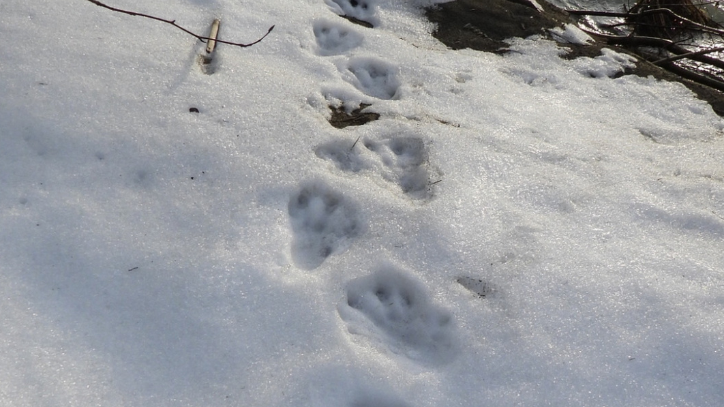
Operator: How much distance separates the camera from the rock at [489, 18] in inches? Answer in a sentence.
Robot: It's about 54.2 inches away.
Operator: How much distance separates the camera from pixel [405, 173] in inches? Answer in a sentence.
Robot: It's about 41.5 inches away.
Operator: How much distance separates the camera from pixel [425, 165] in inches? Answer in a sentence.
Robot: It's about 41.7 inches away.
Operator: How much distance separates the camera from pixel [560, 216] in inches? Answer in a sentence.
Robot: It's about 40.3 inches away.
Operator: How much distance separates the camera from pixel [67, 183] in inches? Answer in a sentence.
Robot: It's about 35.8 inches away.
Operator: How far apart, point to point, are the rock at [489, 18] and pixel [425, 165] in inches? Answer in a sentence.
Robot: My estimate is 16.4 inches.
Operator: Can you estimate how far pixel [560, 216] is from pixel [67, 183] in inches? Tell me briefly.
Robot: Around 18.6 inches, point to point.
